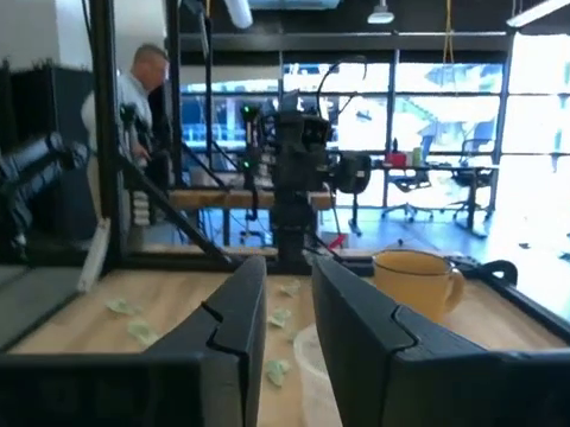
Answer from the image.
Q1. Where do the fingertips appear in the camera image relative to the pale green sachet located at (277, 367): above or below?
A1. Above

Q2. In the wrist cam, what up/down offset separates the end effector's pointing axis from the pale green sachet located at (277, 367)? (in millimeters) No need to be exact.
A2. 279 mm down

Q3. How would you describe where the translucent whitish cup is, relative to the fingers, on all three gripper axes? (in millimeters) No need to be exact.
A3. 38 mm right / 205 mm down / 147 mm forward

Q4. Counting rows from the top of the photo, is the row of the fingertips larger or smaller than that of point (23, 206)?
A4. Larger

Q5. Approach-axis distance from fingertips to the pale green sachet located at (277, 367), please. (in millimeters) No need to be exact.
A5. Roughly 268 mm

